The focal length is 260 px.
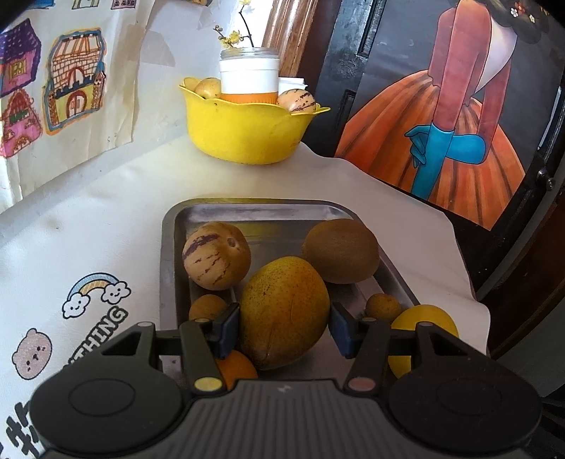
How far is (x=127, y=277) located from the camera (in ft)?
0.57

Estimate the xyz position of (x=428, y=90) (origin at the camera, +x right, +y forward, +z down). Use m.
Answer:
(0.364, 0.506, -0.394)

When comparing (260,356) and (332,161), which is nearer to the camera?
(260,356)

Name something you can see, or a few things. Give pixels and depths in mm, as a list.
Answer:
- metal tray [167,268]: 175 mm
- table [106,212]: 218 mm
- brown kiwi-looking fruit [340,251]: 201 mm
- yellow-orange mango [284,310]: 126 mm
- striped melon [215,255]: 163 mm
- white jar [249,76]: 279 mm

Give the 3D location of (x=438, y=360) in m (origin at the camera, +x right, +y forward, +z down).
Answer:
(0.046, 0.064, 0.035)

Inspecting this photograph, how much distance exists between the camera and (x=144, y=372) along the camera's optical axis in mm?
60

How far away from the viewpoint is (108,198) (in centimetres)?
23.3

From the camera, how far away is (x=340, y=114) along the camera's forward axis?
0.61 m

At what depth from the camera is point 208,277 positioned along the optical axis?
16.5 centimetres

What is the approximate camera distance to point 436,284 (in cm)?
25.6

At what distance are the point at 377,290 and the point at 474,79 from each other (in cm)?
66.3

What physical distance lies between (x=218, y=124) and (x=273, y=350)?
10.53 inches

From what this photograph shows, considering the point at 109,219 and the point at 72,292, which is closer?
the point at 72,292

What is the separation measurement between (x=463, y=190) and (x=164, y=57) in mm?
799

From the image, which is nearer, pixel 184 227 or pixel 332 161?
pixel 184 227

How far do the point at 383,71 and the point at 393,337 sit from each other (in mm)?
657

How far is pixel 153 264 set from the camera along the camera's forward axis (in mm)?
191

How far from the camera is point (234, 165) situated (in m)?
0.35
